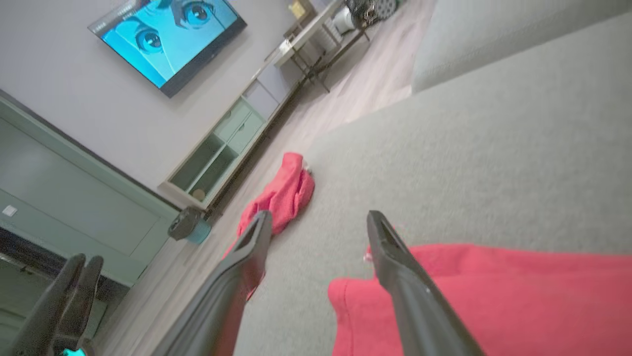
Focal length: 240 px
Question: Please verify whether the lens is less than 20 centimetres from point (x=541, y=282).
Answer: Yes.

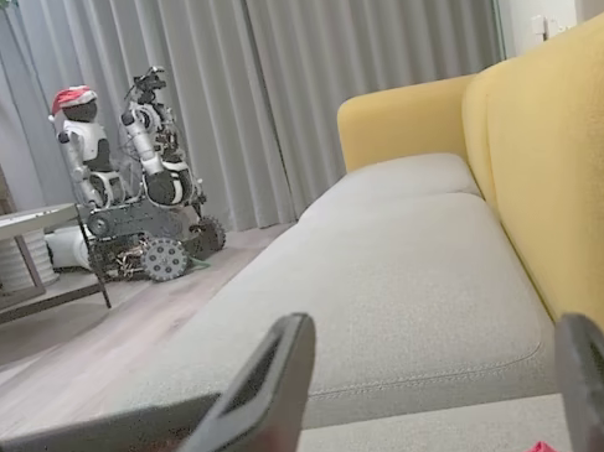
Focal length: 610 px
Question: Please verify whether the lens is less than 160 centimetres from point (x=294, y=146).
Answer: No.

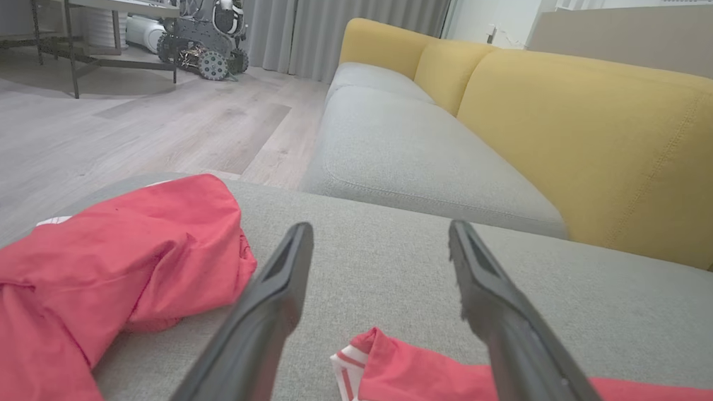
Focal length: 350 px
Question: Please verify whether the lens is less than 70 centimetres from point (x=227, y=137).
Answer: No.

